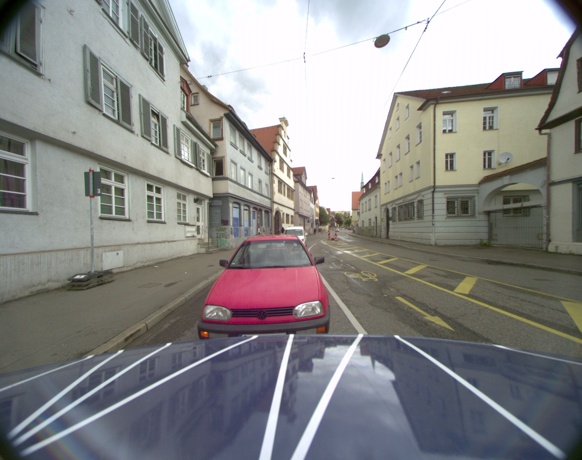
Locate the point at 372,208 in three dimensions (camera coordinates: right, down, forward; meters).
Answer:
(12.51, -3.60, 31.75)

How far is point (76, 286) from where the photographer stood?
189 inches

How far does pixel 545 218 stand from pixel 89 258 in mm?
19678

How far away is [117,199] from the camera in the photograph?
23.0 feet

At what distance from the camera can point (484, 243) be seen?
14.6 metres

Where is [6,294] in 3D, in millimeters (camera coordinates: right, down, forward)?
(-5655, 1234, 4043)

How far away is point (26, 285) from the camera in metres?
4.36

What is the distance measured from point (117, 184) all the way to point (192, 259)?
4.88 metres

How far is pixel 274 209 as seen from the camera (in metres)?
24.4

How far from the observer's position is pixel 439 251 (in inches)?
524

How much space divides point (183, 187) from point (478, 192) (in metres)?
19.8

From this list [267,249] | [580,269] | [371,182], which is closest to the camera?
[267,249]

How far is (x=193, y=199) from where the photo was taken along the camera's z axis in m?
11.8

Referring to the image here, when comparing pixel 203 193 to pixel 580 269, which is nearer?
pixel 580 269

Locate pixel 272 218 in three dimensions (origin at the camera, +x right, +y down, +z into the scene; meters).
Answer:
(-2.29, -1.60, 23.96)

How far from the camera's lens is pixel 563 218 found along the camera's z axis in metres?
9.96

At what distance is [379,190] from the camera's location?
28.1 m

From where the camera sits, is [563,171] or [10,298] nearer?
[10,298]

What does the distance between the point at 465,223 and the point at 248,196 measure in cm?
1703

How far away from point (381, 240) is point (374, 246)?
21.6 feet

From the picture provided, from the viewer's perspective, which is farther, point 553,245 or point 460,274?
point 553,245

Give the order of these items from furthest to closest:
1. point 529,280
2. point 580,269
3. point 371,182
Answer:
1. point 371,182
2. point 580,269
3. point 529,280

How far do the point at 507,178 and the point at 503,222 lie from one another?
3.90 metres
